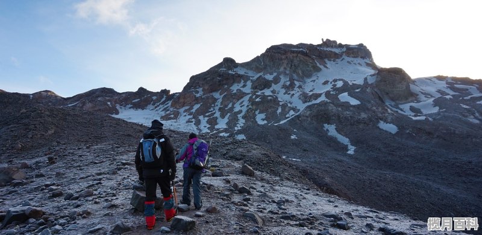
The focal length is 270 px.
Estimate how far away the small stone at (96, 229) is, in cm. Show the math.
Edges: (87, 232), (103, 226)
Physical span ≈ 36.4 cm
Span in pixels = √((103 − 87)² + (232 − 226)²) = 17 px
Depth = focal length × physical span / span in pixels = 270 × 36.4 / 17 = 578.1 cm
